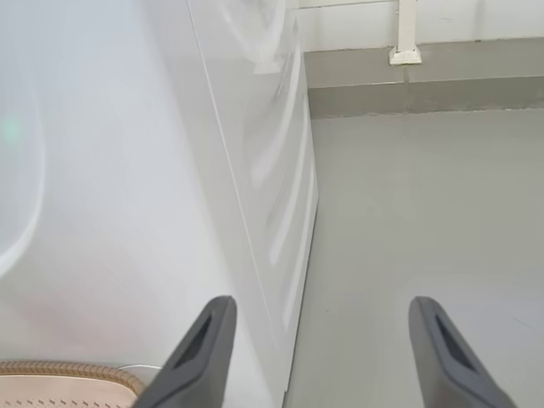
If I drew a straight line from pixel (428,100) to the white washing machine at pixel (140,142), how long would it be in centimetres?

About 76.7 cm

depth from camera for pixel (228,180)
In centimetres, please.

About 28.2 cm

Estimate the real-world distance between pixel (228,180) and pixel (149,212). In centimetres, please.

About 5.3 cm

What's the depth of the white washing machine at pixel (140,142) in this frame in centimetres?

About 23.3 cm

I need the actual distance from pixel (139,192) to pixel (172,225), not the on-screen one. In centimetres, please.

About 2.7 cm

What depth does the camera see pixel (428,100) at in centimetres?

About 87.2 cm

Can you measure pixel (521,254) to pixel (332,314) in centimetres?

About 26.4 cm

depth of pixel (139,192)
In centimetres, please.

About 25.3 cm

